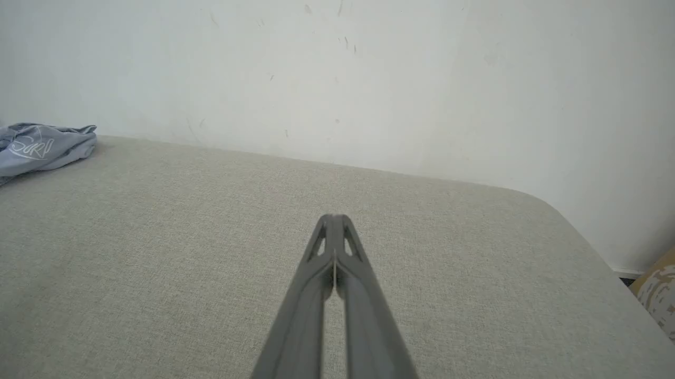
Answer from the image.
Work out how far the spot at x=451, y=196 is from the camera's viewpoint.
Answer: 0.432 m
Camera distance of the spot at x=164, y=280?
Answer: 0.250 m
How far apart, point to point, are the spot at x=401, y=236 and the spot at x=525, y=246?
Answer: 0.174 m
Which one is more in the foreground, the spot at x=451, y=88 or the spot at x=401, y=236?
Answer: The spot at x=401, y=236
Q: distance between the spot at x=299, y=185 and the spot at x=363, y=41?
Answer: 0.320 m
From the camera, how far is the spot at x=525, y=246?
Answer: 0.345 m
How far is the spot at x=451, y=196 located from the spot at x=451, y=88?
Answer: 0.243 m
Check whether the distance from the camera to the spot at x=363, y=41 exceeds 0.75 m.
Answer: Nope
